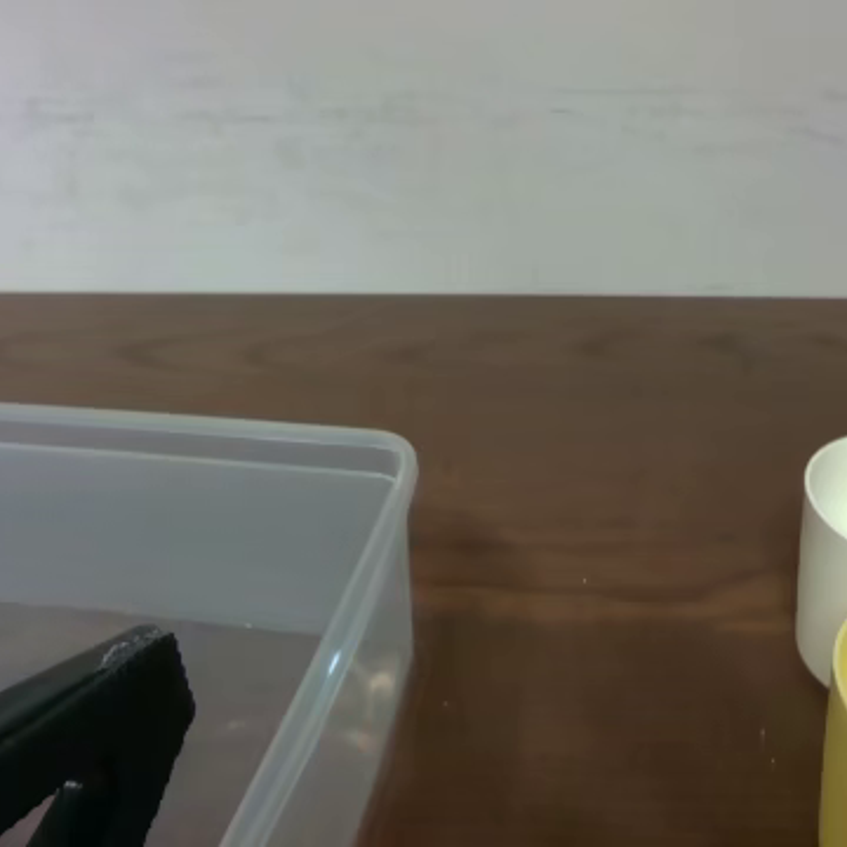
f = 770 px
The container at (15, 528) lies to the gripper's left.
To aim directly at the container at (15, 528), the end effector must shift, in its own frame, down.
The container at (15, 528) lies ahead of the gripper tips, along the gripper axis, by 0.19m.
